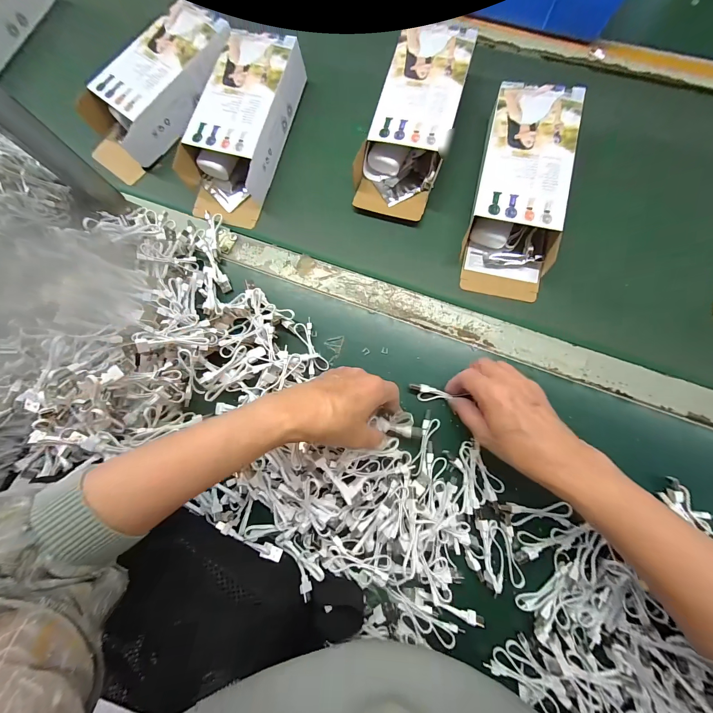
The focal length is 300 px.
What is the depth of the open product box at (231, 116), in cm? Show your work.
Edges: (270, 32), (201, 217)
Physical span ≈ 26.5 cm
Span in pixels = sqrt((270 - 201)^2 + (217 - 32)^2) = 197 px
Distance = focal length * physical span / span in pixels = 300 * 26.5 / 197 = 40.4 cm
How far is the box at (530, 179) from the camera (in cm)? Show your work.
Edges: (547, 84), (499, 297)
Physical span ≈ 26.6 cm
Span in pixels = sqrt((547 - 499)^2 + (297 - 84)^2) = 218 px
Distance = focal length * physical span / span in pixels = 300 * 26.6 / 218 = 36.6 cm
